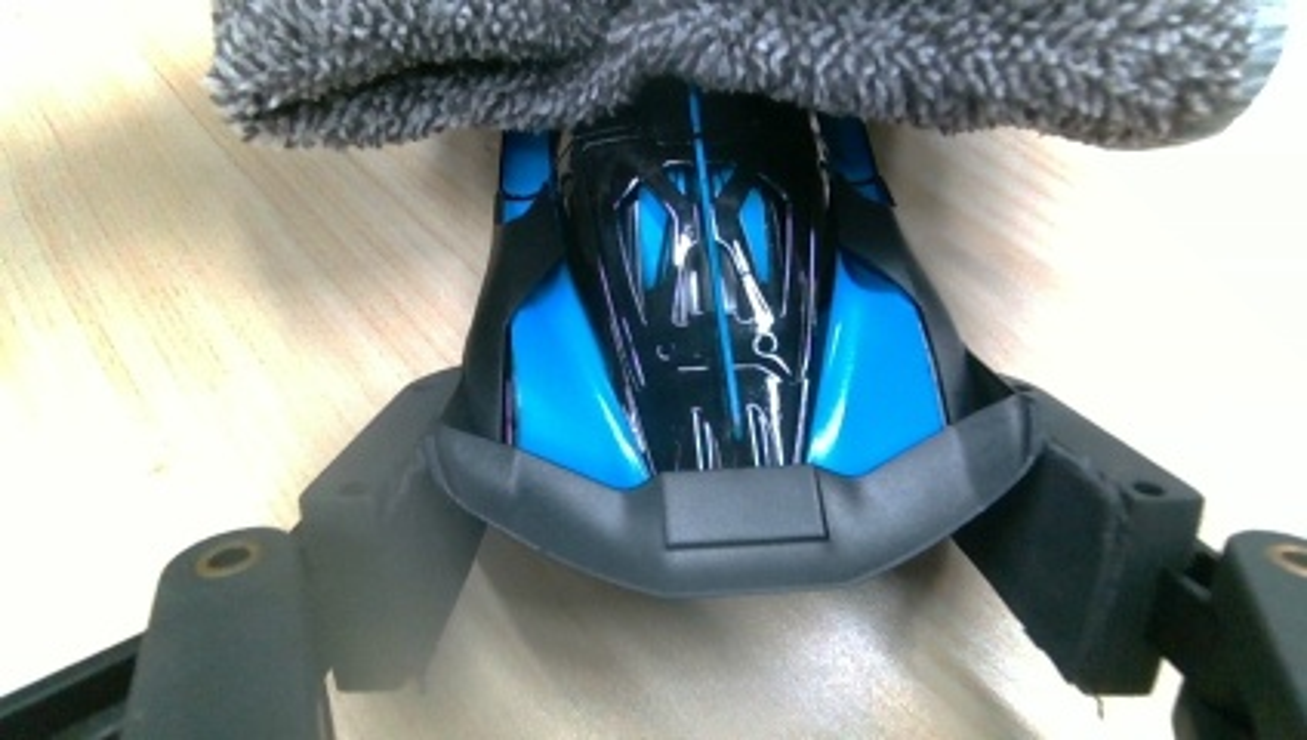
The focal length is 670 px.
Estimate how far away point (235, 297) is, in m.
0.125
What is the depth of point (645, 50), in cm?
8.9
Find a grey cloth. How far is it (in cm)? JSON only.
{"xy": [343, 72], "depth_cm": 8.6}
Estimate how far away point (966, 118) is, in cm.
7.8
